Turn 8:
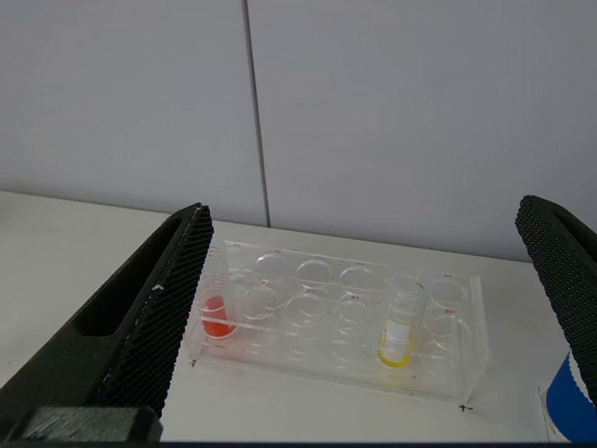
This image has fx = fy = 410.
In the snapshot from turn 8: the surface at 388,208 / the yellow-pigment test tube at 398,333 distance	0.188 meters
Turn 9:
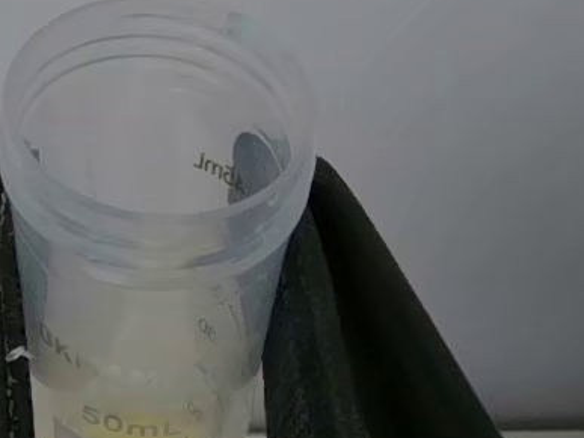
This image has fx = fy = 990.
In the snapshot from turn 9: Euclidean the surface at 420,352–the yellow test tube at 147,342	0.028 meters
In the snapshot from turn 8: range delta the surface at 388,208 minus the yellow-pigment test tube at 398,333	0.159 meters
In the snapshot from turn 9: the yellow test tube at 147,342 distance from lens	0.106 meters
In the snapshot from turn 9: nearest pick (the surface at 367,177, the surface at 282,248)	The surface at 282,248
